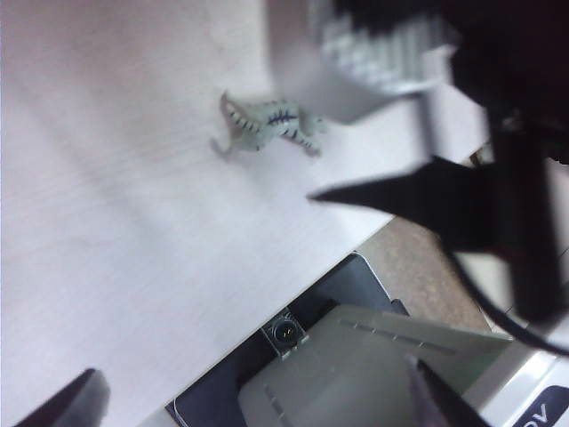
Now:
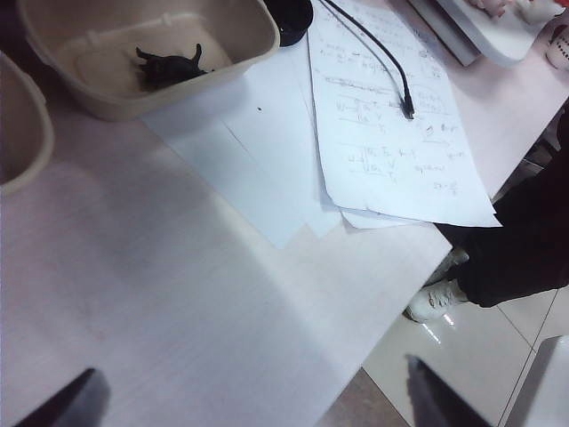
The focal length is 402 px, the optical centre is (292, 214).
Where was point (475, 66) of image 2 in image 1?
out of view
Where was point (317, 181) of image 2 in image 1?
out of view
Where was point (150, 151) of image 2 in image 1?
out of view
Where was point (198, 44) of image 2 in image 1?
out of view
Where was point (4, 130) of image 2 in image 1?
out of view
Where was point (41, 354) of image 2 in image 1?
[161, 54]
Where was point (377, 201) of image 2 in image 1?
out of view
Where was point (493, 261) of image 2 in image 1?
out of view
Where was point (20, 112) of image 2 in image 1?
out of view
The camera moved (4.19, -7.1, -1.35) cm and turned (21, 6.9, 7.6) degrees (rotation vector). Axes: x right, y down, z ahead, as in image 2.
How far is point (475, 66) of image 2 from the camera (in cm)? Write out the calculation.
Same point in image 1: out of view, so can't triangulate
Depth by eye ≈ 58.6 cm
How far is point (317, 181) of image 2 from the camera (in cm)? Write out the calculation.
Same point in image 1: out of view, so can't triangulate
Depth by eye ≈ 36.6 cm
